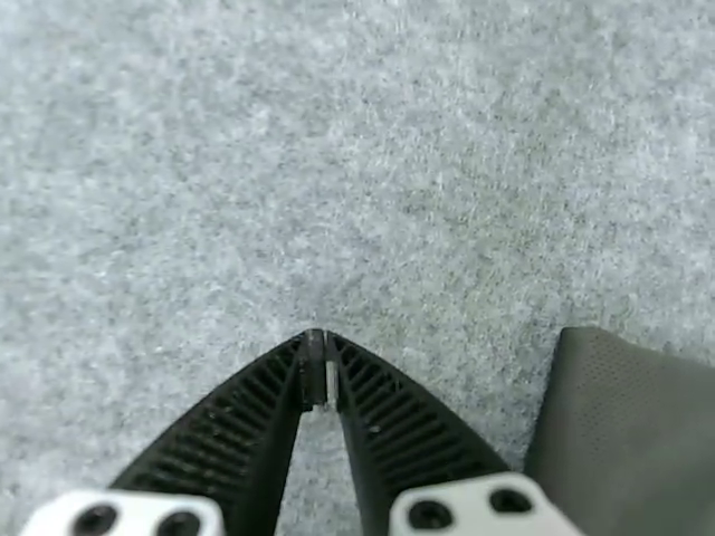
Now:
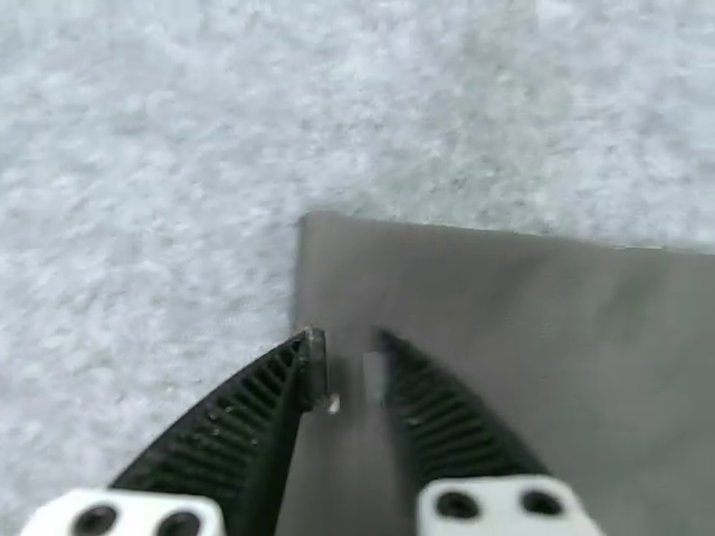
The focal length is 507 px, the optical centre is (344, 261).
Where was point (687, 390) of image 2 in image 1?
out of view
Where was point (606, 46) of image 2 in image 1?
out of view
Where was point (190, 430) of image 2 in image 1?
on the gripper
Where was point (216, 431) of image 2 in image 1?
on the gripper
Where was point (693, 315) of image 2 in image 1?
out of view
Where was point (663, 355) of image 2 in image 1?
out of view
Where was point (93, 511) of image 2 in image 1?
on the gripper
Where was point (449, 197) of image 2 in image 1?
out of view
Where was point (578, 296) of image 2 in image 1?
out of view
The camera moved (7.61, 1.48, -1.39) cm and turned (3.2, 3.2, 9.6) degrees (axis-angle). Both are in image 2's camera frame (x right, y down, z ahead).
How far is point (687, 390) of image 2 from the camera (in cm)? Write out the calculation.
Same point in image 1: out of view, so can't triangulate
Depth ≈ 15.6 cm
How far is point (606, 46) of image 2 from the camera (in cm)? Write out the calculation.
Same point in image 1: out of view, so can't triangulate
Depth ≈ 17.8 cm
